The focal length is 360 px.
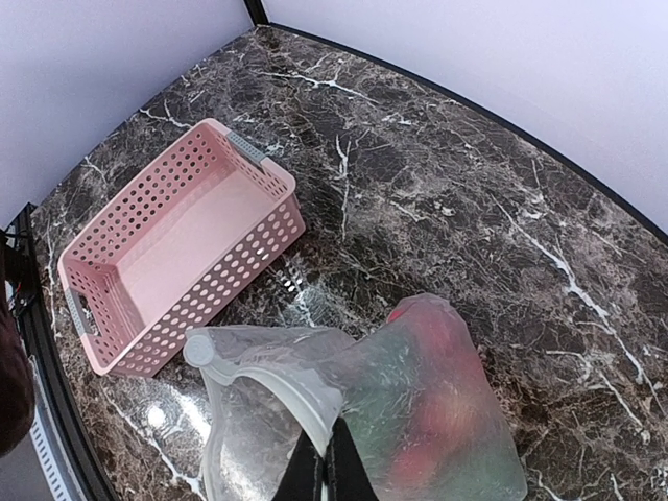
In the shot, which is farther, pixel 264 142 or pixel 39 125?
pixel 39 125

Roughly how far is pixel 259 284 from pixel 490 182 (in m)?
0.30

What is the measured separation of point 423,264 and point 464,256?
0.05m

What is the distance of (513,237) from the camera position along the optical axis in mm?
365

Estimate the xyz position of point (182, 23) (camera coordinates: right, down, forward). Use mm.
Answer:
(-322, -516, 653)

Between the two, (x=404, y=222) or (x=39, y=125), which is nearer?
(x=404, y=222)

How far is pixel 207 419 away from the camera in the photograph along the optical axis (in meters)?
0.35

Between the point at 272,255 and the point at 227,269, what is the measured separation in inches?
2.55

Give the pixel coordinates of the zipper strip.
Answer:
[277, 381]

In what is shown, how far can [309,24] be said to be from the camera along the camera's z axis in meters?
0.66

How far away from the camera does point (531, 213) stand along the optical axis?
372 mm

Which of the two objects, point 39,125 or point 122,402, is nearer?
point 122,402

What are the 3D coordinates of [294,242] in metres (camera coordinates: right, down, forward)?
(-0.035, -0.010, 0.423)

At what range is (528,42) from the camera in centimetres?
33.7

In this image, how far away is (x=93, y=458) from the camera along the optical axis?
342 mm

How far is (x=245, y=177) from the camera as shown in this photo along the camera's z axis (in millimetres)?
486

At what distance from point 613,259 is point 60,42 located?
3.214 ft

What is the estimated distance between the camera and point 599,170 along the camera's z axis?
37.2 centimetres
